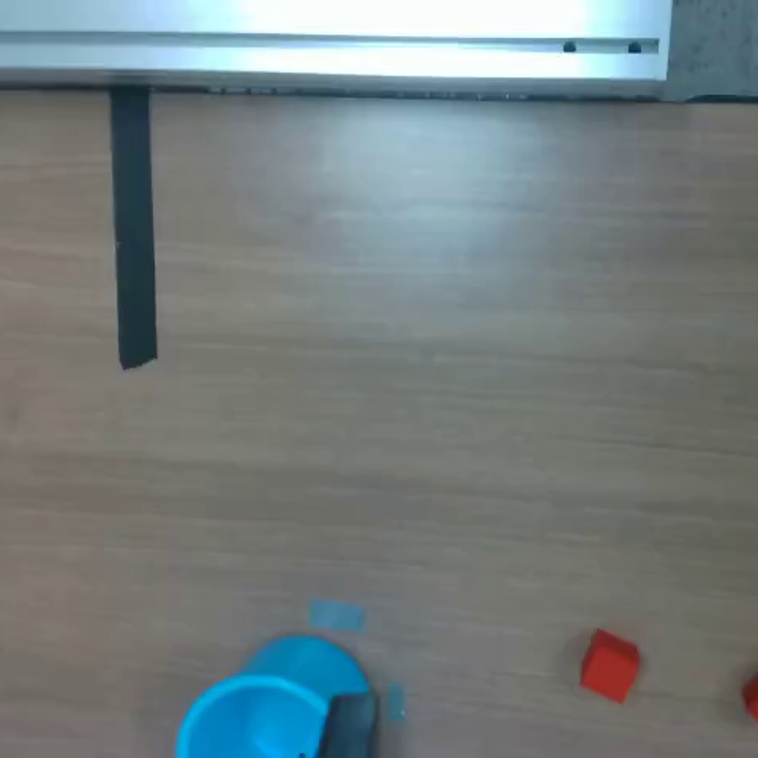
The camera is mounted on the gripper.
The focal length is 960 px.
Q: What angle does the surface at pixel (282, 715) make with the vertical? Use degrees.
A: 88°
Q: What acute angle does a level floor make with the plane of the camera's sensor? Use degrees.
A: 16°
